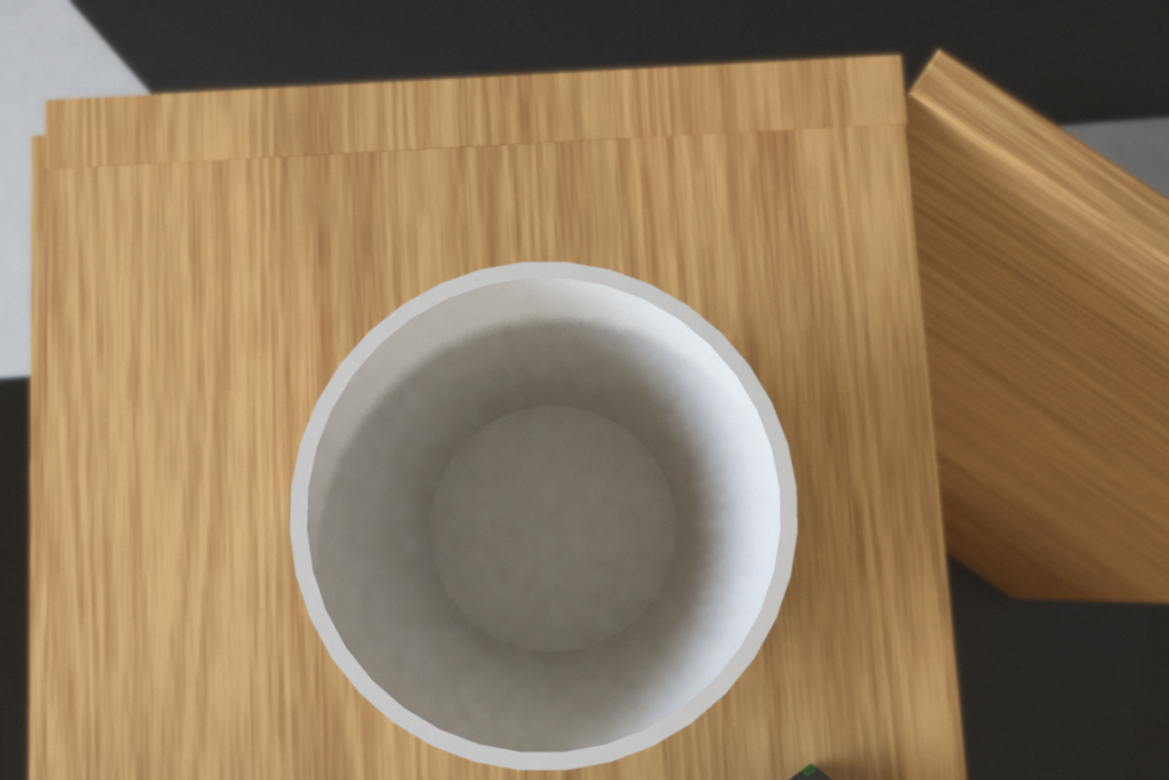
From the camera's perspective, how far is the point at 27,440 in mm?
829

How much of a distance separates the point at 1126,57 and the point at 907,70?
0.225 m

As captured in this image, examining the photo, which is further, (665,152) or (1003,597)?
(1003,597)

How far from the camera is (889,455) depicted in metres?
0.315

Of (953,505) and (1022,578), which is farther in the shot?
(1022,578)

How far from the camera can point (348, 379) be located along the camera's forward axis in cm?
23.9

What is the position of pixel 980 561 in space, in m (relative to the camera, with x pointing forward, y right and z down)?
(0.776, 0.229, 0.099)

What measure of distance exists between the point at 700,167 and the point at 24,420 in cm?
63.4

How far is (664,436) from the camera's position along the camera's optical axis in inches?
11.59

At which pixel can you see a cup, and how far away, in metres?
[543, 516], 0.309 metres

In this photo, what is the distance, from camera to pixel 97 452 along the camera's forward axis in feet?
1.034

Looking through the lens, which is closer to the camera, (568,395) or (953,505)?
(568,395)

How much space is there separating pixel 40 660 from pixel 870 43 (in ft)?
3.626

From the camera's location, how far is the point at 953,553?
31.66 inches

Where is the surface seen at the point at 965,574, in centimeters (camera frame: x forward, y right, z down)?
(81.8, 23.3, 11.2)

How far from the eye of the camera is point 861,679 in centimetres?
30.8

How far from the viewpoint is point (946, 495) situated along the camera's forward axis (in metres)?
0.683

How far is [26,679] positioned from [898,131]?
2.223 ft
